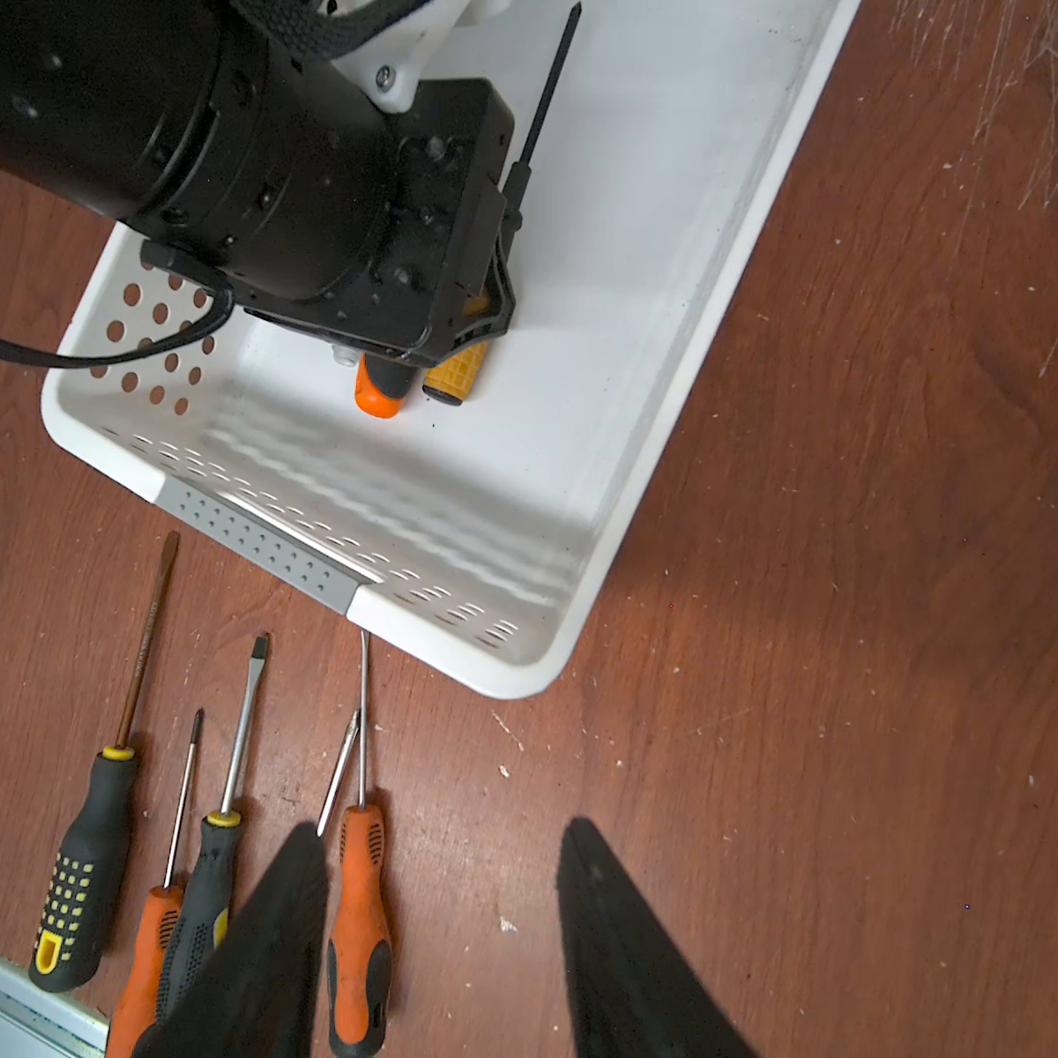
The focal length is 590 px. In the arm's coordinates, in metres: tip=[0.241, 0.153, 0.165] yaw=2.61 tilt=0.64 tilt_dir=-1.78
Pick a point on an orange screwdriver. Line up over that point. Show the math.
Orange screwdriver: at (361, 945)
Where the gripper would land: (528, 698)
Gap right in the picture ≈ -0.065 m
Gap up in the picture ≈ -0.088 m
Picture right, in the arm's axes = (cos(yaw), sin(yaw)) = (cos(2.61), sin(2.61)) = (-0.862, 0.507)
Picture up, in the arm's axes = (-sin(yaw), cos(yaw)) = (-0.507, -0.862)
Move = gap right × picture right + gap up × picture up = -0.065 × (-0.862, 0.507) + (-0.088) × (-0.507, -0.862) = (0.101, 0.043) m
Goal = tip + move = (0.241, 0.153) + (0.101, 0.043) = (0.342, 0.196) m
Distance to move = √(0.101² + 0.043²) = 0.110 m
Lined up before moving (within 0.02 m)? 0.110 ≥ 0.02, so no
